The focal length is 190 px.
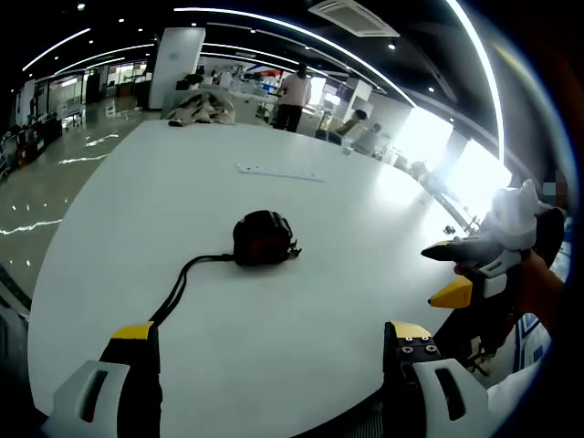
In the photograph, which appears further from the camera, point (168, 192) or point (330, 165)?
point (330, 165)

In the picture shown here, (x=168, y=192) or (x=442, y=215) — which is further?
(x=442, y=215)

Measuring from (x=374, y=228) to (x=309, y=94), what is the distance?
3.199 metres

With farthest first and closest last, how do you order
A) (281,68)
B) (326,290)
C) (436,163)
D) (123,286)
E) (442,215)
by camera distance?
(281,68)
(436,163)
(442,215)
(326,290)
(123,286)

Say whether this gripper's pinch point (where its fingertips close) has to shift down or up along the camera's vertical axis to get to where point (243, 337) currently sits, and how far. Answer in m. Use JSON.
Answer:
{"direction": "down", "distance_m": 0.075}

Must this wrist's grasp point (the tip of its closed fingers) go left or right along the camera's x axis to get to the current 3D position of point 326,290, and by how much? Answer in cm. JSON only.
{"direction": "right", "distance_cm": 7.2}

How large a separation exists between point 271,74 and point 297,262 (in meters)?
6.270

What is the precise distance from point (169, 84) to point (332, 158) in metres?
5.244

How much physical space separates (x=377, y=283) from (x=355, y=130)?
11.072 feet

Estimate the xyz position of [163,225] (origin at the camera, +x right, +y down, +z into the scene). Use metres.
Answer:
(-0.210, -0.010, 0.302)

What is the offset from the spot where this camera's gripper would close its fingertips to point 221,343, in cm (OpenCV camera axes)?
(-7.7, 7.9, 8.6)

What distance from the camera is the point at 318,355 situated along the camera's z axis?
8.76 inches

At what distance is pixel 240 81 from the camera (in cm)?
394.8

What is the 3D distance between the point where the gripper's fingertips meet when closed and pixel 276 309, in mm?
154

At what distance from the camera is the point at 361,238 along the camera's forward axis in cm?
45.5

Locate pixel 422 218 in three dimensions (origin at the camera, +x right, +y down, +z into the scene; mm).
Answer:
(701, -64, 771)

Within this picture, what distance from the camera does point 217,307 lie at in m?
0.236

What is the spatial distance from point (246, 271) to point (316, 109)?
4180 millimetres

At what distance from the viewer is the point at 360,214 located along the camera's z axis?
54.7 cm

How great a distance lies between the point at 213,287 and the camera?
10.04 inches

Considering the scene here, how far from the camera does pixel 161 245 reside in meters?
0.274

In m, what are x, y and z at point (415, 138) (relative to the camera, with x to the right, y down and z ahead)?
(3.730, -2.590, 3.951)

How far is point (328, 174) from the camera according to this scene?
2.308 ft

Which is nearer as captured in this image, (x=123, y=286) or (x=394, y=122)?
(x=123, y=286)

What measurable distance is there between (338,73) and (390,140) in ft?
10.750

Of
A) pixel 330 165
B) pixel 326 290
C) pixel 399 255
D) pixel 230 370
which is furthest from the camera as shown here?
pixel 330 165

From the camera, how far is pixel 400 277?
391mm
